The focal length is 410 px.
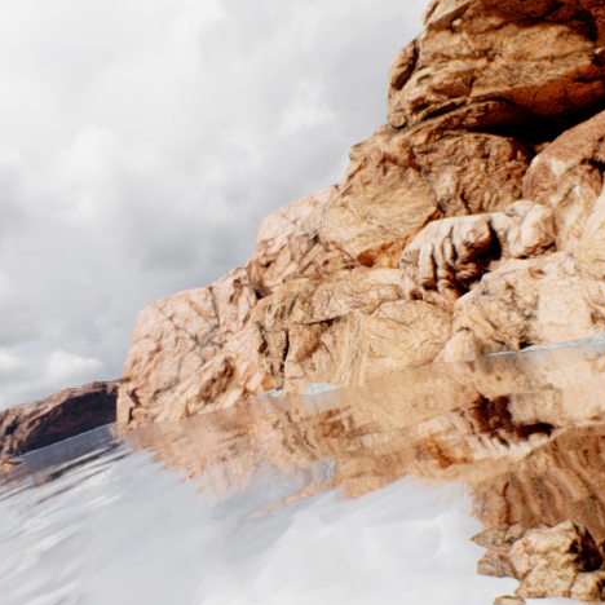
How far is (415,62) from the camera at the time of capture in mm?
45913

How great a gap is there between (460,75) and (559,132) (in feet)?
36.8

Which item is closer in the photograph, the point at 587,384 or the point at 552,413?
the point at 552,413

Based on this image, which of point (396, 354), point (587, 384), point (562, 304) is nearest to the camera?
point (587, 384)

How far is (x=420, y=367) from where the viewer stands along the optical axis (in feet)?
135

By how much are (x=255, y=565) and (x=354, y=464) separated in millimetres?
7811

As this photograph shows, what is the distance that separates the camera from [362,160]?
55.0 m

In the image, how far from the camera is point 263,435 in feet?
108

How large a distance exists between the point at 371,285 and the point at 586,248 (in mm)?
28232

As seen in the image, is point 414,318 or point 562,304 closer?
point 562,304

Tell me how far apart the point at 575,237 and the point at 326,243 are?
44.7 m

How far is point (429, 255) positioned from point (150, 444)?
129 ft

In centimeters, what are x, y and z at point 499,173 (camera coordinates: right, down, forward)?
(1971, -1280, 4491)

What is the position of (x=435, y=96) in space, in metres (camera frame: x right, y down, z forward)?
(13.01, -20.44, 44.40)

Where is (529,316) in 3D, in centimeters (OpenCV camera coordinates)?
(1754, 123, 3402)

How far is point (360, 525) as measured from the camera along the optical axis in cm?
1336

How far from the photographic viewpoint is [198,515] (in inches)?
744

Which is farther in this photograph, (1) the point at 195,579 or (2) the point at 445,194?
(2) the point at 445,194

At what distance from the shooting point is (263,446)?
94.9ft

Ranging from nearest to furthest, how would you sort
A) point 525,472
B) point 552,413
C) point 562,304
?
point 525,472 < point 552,413 < point 562,304

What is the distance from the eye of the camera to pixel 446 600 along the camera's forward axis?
8955 millimetres

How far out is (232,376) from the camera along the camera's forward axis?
69193mm

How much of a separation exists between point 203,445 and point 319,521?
25137mm
